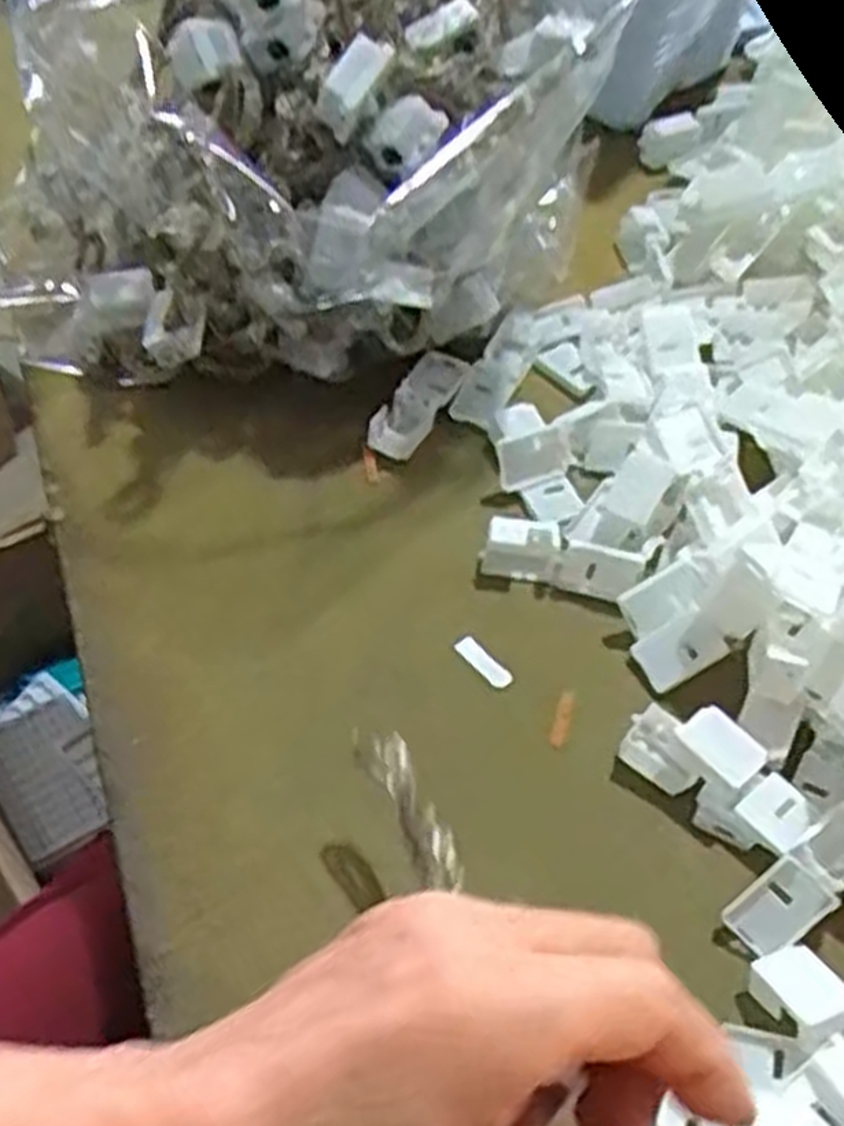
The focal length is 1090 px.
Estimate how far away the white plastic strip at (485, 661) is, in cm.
37.0
